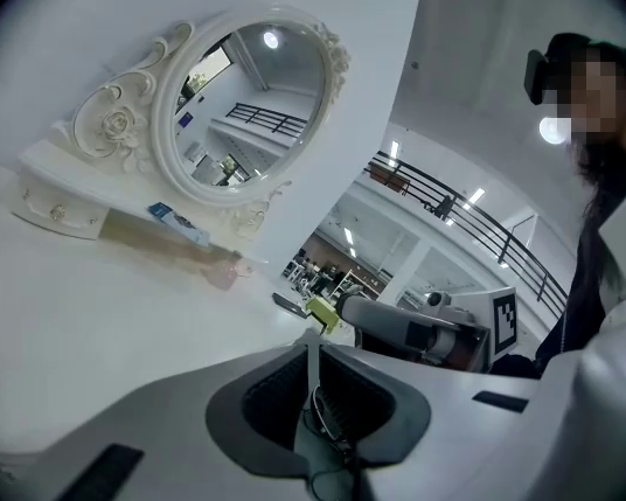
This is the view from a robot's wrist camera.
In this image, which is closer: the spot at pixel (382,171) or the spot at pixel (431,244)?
spot at pixel (431,244)
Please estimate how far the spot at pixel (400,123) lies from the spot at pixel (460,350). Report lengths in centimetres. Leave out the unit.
524
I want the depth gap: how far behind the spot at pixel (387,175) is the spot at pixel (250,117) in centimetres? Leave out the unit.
109
